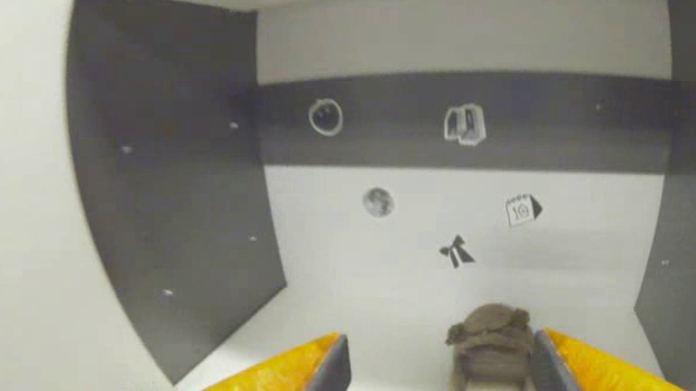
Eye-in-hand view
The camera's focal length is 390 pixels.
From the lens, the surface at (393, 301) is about 50.1 centimetres away.
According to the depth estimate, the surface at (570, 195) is 36.9 centimetres from the camera.
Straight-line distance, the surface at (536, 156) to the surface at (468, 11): 20.3 centimetres.
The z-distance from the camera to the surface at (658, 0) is 25.0 centimetres.
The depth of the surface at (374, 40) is 40.7 centimetres.
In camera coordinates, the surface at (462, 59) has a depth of 37.5 centimetres.
